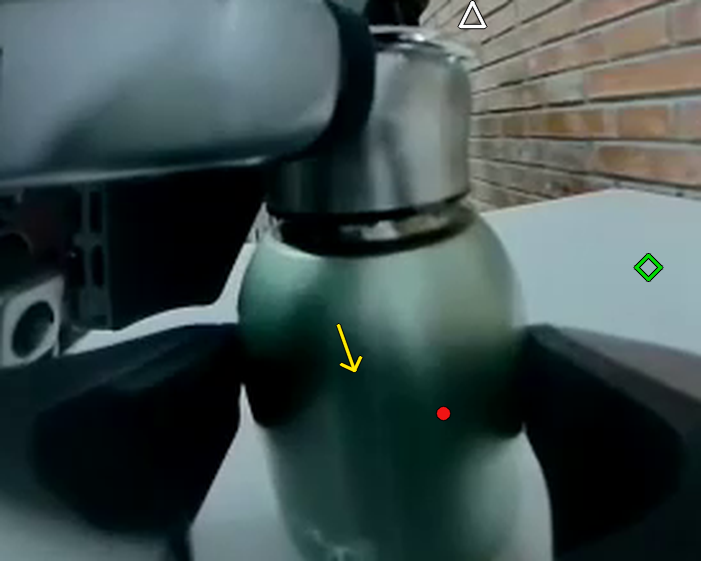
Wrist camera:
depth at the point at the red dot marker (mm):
96
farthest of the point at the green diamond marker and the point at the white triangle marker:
point at the white triangle marker
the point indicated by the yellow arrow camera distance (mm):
92
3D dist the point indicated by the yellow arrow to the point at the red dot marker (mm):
24
